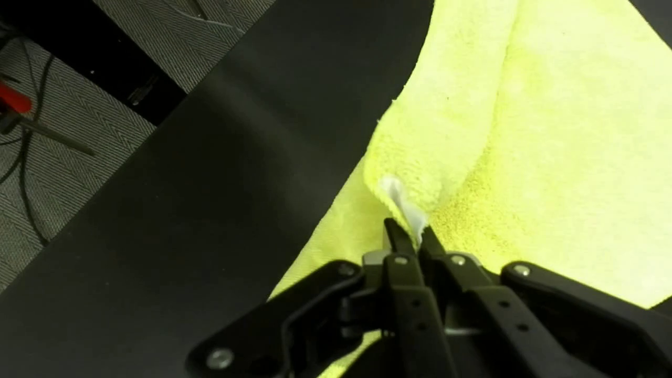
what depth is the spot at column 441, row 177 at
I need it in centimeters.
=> Approximately 17 centimeters
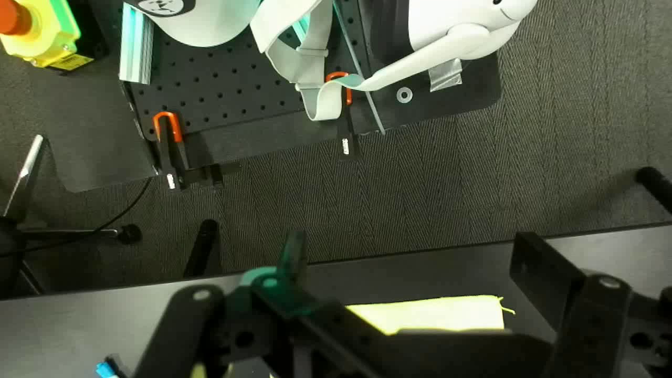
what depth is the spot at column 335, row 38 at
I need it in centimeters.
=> Approximately 47 centimeters
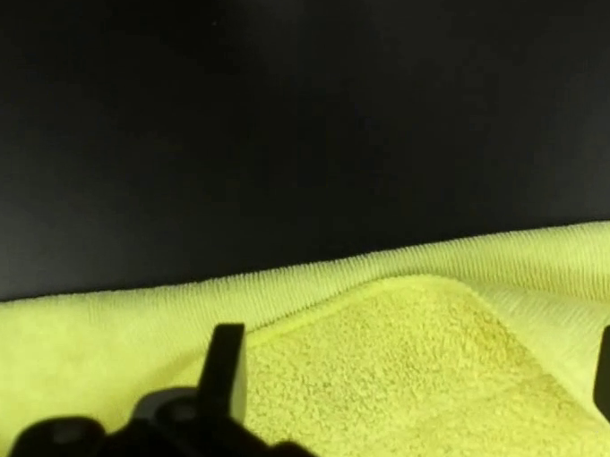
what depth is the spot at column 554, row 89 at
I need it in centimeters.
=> Approximately 25 centimeters
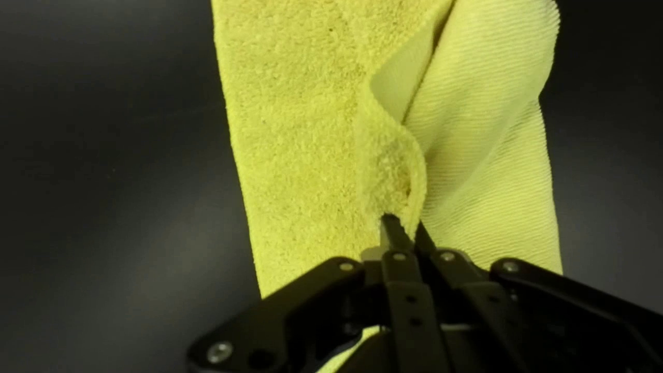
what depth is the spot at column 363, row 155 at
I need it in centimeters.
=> Approximately 16 centimeters
